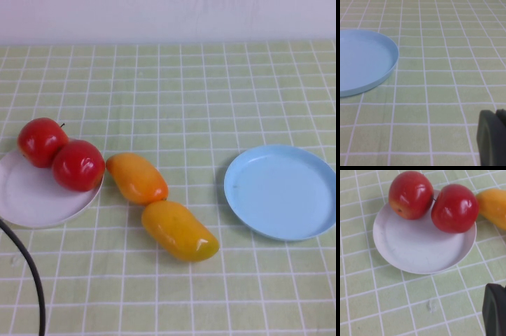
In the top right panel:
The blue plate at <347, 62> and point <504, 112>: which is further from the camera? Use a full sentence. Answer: Of the two, the blue plate at <347, 62> and point <504, 112>, the farther is the blue plate at <347, 62>.
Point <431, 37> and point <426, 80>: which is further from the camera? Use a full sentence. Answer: Of the two, point <431, 37> and point <426, 80>, the farther is point <431, 37>.
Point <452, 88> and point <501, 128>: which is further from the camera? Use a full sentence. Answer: Of the two, point <452, 88> and point <501, 128>, the farther is point <452, 88>.
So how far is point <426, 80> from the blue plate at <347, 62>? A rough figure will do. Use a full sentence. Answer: Measured in 3D, the distance from point <426, 80> to the blue plate at <347, 62> is 0.16 m.
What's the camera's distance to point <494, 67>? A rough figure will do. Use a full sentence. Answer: The range from the camera to point <494, 67> is 0.41 m.
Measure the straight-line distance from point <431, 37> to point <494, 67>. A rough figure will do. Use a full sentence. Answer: The direct distance between point <431, 37> and point <494, 67> works out to 0.16 m.
